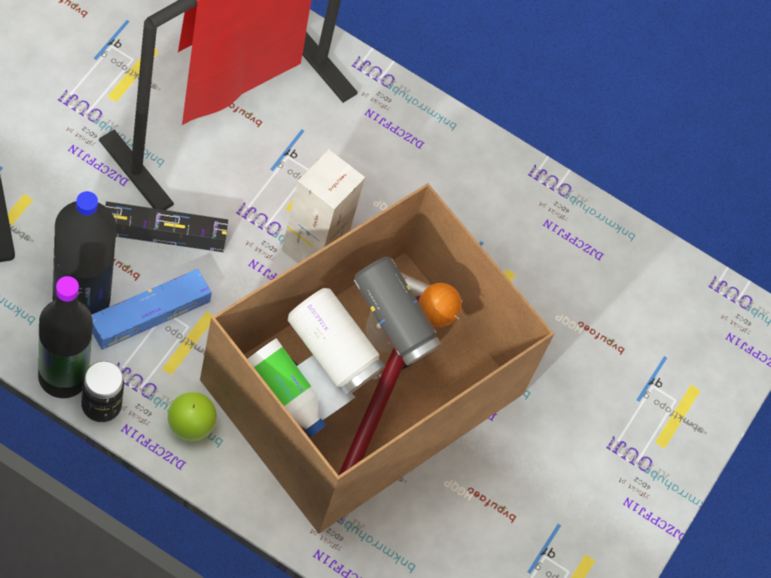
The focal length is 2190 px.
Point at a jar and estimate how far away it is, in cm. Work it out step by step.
Location: (102, 391)
Edges: (82, 390), (123, 393)
Apparent size = sqrt((123 - 82)^2 + (393 - 390)^2) = 41 px
Real size: about 5.9 cm
Depth = focal length * real size / apparent size = 2190 * 5.9 / 41 = 315.1 cm
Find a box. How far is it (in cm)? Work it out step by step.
Location: (150, 308)
Edges: (143, 293), (157, 324)
Apparent size = sqrt((157 - 143)^2 + (324 - 293)^2) = 34 px
Real size: about 5.3 cm
Depth = focal length * real size / apparent size = 2190 * 5.3 / 34 = 341.4 cm
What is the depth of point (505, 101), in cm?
460.5
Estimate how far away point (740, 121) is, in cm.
467.2
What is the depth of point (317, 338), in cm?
314.1
